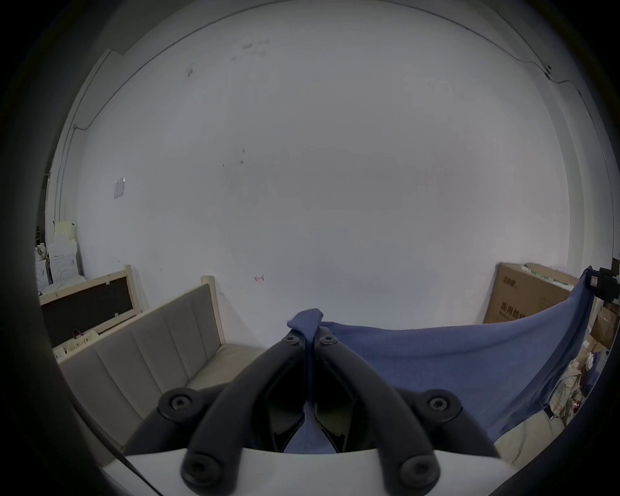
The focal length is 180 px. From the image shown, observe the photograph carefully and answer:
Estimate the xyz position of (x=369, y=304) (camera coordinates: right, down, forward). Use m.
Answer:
(0.265, 0.250, 0.767)

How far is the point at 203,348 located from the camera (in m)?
0.699

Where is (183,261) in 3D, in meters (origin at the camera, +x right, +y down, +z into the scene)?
(-0.713, 0.070, 0.874)

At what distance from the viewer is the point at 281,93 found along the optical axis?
2.234 feet

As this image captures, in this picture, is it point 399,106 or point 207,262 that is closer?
point 399,106

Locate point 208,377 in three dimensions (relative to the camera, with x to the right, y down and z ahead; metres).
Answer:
(-0.451, 0.572, 0.598)

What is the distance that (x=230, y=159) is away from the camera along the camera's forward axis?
0.763m

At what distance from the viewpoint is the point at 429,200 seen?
0.666 metres

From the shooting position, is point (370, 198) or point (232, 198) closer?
point (370, 198)

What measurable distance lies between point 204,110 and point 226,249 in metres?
0.837

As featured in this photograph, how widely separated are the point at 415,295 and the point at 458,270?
0.840 ft

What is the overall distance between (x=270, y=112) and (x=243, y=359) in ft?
3.960

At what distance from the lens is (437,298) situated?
0.719m

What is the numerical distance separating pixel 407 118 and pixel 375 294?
823 mm

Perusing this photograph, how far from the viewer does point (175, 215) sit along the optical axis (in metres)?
0.847

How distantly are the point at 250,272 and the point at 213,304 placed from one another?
286 millimetres

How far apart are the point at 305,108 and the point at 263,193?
0.446 metres

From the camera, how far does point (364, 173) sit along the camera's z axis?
693 mm

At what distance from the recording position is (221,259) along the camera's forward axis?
839 millimetres

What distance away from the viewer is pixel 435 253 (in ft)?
2.277

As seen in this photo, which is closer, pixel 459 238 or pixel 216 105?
pixel 459 238
